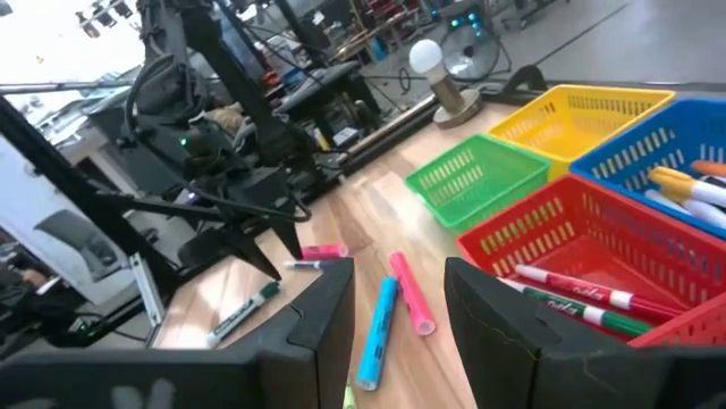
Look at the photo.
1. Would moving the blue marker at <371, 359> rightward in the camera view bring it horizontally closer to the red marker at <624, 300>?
Yes
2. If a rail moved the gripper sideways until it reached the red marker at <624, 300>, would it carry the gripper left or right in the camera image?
Right
